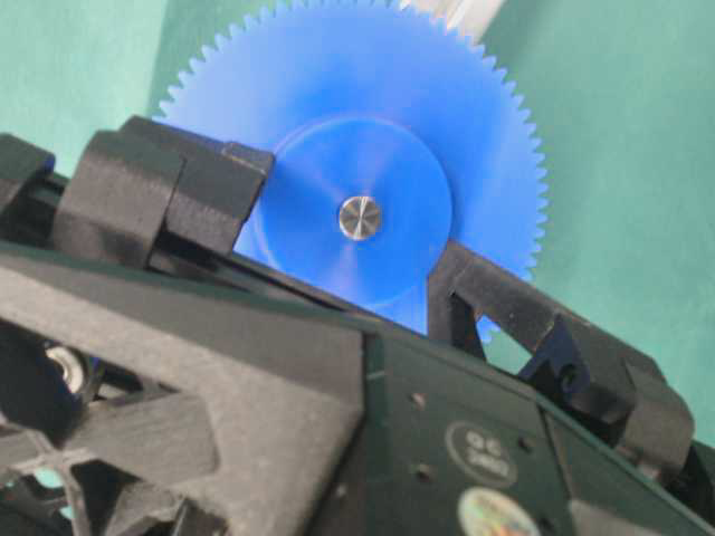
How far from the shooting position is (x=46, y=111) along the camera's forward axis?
250mm

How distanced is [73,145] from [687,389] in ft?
0.770

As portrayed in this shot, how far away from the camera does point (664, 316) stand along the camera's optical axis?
0.256 m

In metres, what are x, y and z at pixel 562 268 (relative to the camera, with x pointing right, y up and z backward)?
(0.073, 0.003, -0.252)

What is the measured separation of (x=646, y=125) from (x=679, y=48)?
0.085 feet

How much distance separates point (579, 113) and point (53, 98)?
17.9 centimetres

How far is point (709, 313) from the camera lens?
25.5cm

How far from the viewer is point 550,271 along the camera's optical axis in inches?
9.96

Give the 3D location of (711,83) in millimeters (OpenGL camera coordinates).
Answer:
(117, 64, -237)

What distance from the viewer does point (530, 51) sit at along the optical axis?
0.237 metres

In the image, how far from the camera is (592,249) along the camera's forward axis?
25.1 cm

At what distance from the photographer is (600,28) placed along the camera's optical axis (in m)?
0.235

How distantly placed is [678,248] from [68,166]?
0.214m

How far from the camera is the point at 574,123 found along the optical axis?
0.795ft

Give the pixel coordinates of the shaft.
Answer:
(360, 218)
